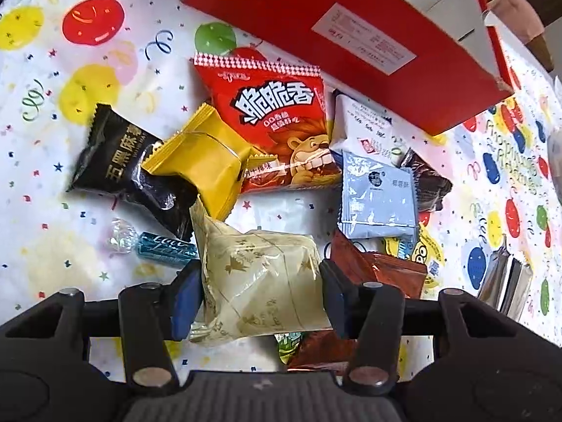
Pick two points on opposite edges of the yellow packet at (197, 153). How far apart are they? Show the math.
Actual size ≈ 4.7 cm
Opposite edges: (174, 135), (240, 188)
Size in the image = √((240 − 174)² + (188 − 135)²) = 85 px
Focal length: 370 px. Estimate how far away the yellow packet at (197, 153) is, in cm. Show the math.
Depth = focal length × actual size / size in the image = 370 × 4.7 / 85 = 20.5 cm
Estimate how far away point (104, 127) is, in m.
0.197
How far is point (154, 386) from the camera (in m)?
0.057
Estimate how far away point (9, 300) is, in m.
0.161
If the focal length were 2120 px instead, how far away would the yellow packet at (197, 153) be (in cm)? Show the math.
Depth = focal length × actual size / size in the image = 2120 × 4.7 / 85 = 117.2 cm
